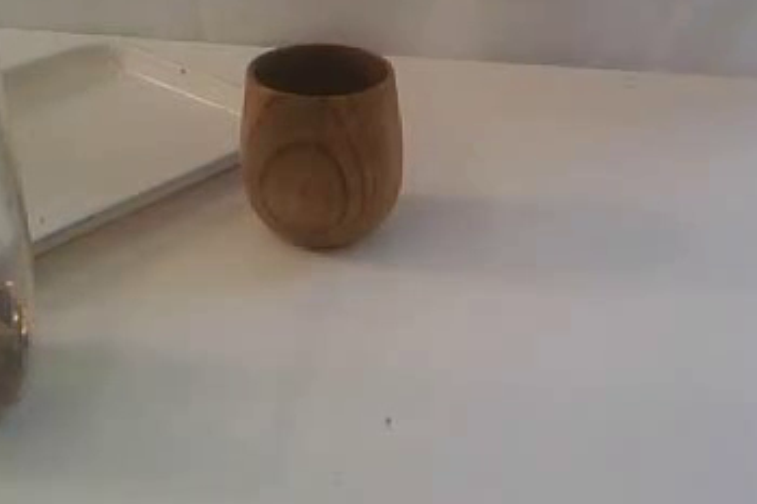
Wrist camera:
- Measured side to side, is the wooden cup larger than 2 inches? Return a boolean.
- true
